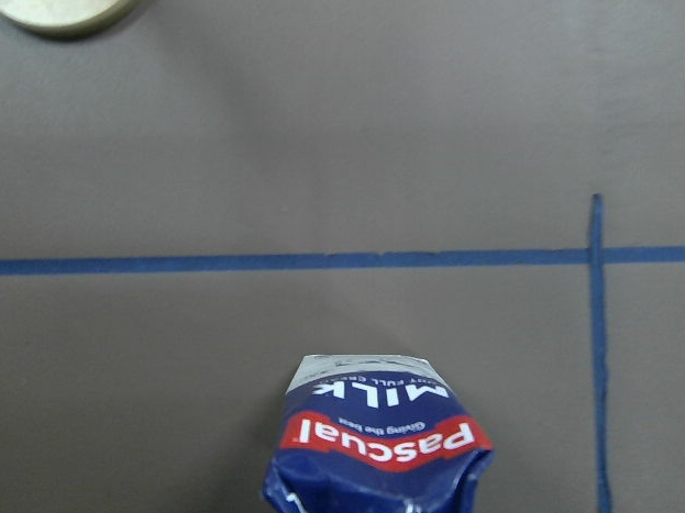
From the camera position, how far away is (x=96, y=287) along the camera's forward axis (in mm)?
331

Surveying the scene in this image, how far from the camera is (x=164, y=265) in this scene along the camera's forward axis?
33.2cm

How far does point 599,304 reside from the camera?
329mm

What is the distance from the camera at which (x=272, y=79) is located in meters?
0.340

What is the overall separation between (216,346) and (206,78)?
0.582 feet

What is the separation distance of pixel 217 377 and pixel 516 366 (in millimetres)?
192

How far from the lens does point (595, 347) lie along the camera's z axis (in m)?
0.327

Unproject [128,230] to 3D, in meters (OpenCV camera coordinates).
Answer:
(-0.140, -0.017, 0.334)

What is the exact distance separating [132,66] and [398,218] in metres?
0.204

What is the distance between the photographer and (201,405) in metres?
0.327

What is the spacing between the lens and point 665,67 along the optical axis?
1.111 ft

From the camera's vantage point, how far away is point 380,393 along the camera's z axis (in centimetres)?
22.4

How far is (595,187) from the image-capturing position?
334mm

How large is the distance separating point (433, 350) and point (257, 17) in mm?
250

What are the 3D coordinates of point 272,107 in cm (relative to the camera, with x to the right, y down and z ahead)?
(-4.7, -9.9, 33.9)

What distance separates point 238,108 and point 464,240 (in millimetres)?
173

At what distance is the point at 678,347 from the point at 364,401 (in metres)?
0.233

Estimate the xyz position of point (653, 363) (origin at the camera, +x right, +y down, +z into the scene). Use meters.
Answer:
(0.199, 0.068, 0.326)
